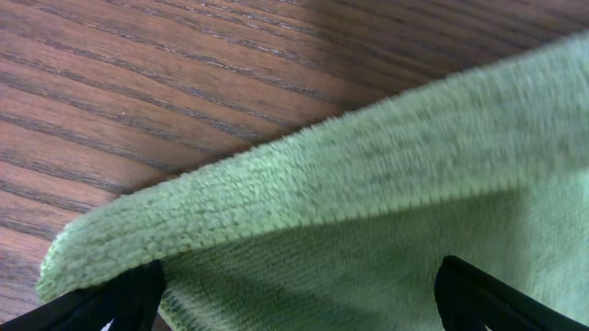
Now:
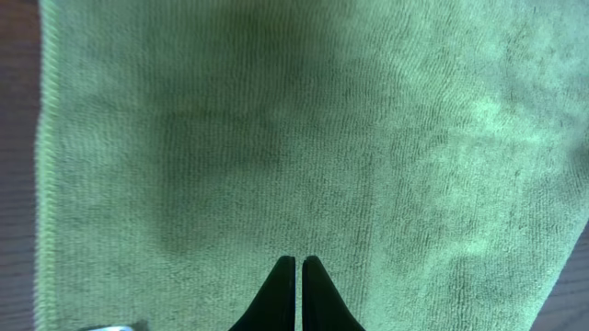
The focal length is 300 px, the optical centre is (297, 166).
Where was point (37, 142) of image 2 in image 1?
out of view
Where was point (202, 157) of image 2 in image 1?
out of view
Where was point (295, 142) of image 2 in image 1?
out of view
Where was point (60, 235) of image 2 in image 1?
out of view
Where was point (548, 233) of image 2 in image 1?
out of view
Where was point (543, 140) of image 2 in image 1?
out of view
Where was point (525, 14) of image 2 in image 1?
out of view
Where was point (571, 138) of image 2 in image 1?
out of view
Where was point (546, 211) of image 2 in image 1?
out of view
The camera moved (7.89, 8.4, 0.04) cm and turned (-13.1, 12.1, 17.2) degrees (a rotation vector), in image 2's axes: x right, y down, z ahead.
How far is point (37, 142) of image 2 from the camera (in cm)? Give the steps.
Match in image 1: out of view, so can't triangulate
Depth ~ 11.2 cm
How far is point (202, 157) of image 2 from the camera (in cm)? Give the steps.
Match in image 1: out of view, so can't triangulate
Depth ~ 13.0 cm
